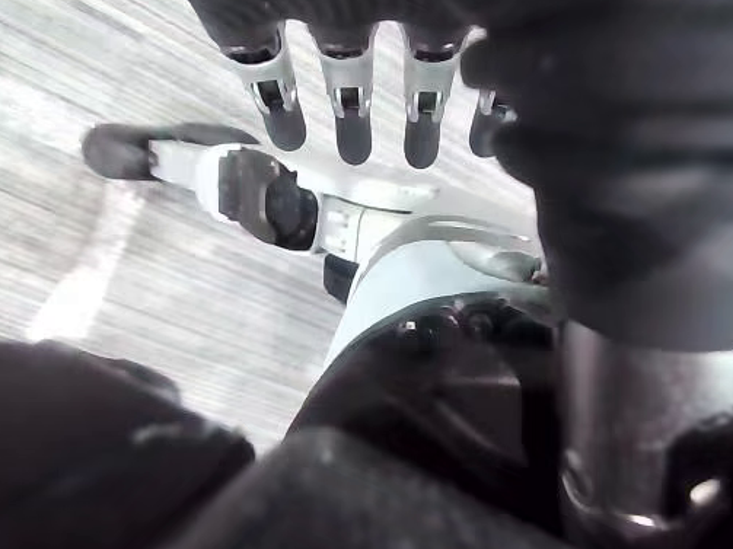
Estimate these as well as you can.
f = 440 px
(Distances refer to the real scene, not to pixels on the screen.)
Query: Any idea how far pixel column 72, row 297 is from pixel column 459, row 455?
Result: about 0.606 m
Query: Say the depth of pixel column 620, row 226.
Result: about 0.054 m
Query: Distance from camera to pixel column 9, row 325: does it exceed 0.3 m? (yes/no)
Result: yes
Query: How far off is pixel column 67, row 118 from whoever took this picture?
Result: about 0.526 m
